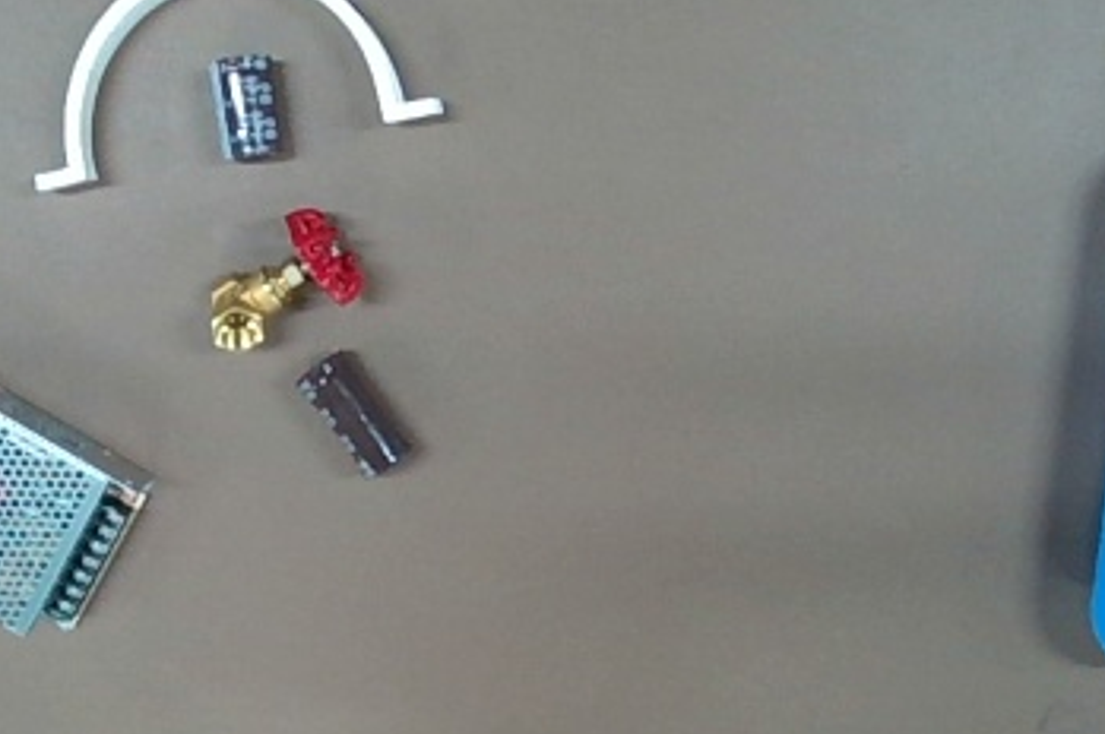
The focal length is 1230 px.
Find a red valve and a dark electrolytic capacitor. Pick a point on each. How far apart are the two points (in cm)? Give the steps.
Red valve: at (330, 264), depth ≈ 57.6 cm
Dark electrolytic capacitor: at (337, 384), depth ≈ 61.0 cm
Offset across the image ≈ 5.5 cm
Depth offset = 61.0 - 57.6 = 3.4 cm
Total distance = √(offset across the image² + depth offset²) = √(5.5² + 3.4²) = 6.5 cm
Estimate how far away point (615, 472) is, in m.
0.631
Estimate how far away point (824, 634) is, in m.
0.641
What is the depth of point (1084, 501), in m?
0.620
